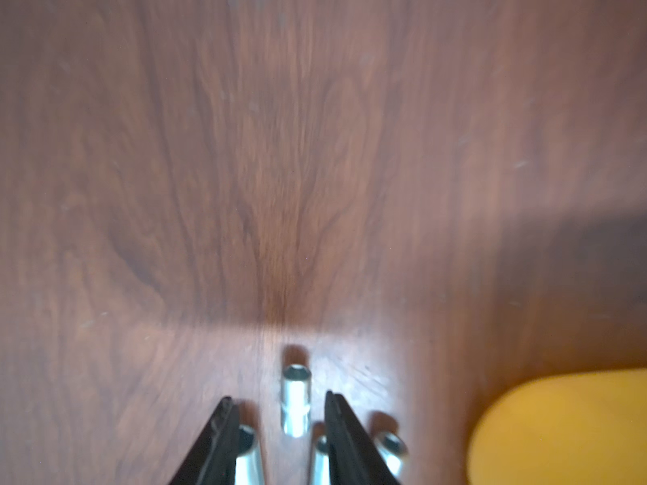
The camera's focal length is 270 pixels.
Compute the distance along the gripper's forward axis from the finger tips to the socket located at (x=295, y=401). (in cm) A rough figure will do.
Around 2 cm to go.
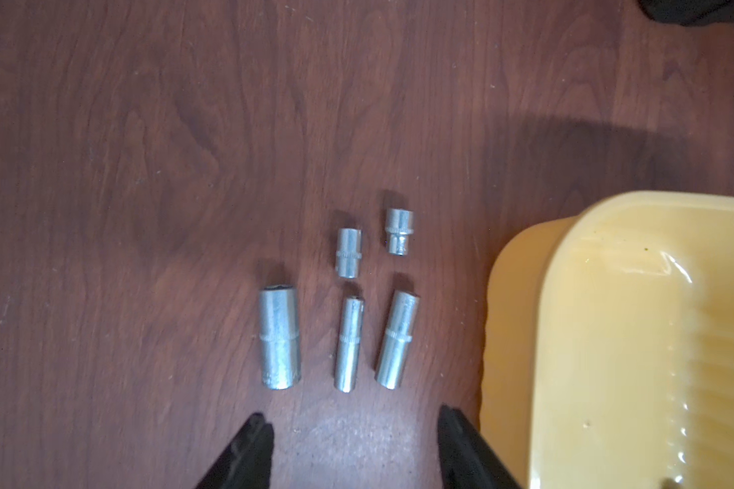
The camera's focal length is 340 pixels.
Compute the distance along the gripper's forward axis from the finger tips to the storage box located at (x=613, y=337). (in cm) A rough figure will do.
Around 10 cm to go.
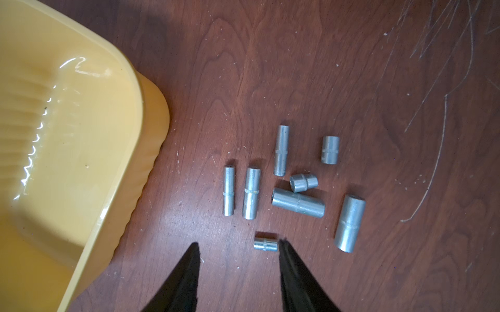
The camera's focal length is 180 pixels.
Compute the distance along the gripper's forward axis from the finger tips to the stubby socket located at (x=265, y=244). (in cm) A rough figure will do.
Around 5 cm to go.
